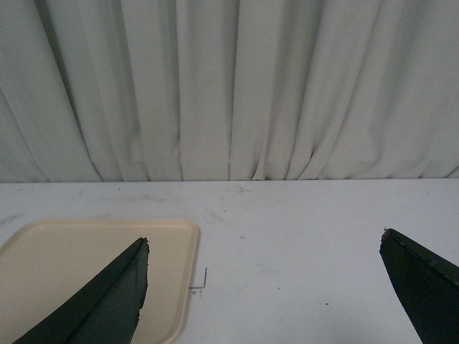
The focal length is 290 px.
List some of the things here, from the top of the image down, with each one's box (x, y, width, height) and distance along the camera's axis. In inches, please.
- gray curtain: [0, 0, 459, 182]; 19.7 in
- beige plastic tray: [0, 219, 199, 125]; 16.9 in

